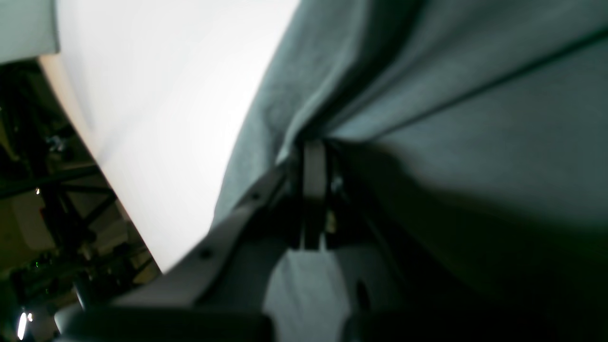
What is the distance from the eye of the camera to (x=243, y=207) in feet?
0.264

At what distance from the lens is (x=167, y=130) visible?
211 mm

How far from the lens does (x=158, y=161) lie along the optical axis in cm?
25.5

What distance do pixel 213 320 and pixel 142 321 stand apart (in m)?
0.011

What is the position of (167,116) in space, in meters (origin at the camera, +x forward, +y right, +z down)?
(0.203, -0.112, -0.045)

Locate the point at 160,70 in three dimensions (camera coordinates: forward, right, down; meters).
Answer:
(0.185, -0.107, -0.074)

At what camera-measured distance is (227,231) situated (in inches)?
2.78

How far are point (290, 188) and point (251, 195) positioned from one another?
0.015m

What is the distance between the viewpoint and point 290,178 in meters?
0.096

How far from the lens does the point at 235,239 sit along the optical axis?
68 millimetres

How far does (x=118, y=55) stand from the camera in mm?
238

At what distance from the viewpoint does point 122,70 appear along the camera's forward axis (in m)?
0.244

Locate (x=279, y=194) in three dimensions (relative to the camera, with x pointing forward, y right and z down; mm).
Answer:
(90, -10, 7)

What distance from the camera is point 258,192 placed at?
0.088 meters
